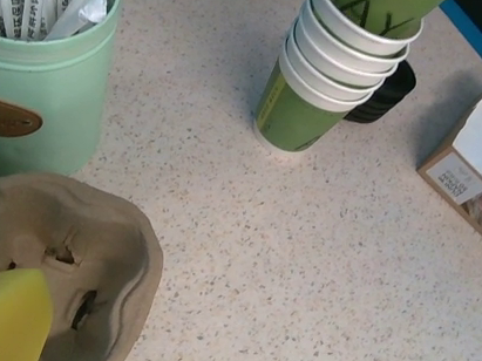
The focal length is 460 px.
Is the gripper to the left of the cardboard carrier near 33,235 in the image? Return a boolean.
false
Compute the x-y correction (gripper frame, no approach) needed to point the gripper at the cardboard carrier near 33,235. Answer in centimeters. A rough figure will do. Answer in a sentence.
It's 14 centimetres left and 11 centimetres down.
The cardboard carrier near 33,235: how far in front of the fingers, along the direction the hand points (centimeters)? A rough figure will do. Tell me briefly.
Still 14 centimetres.
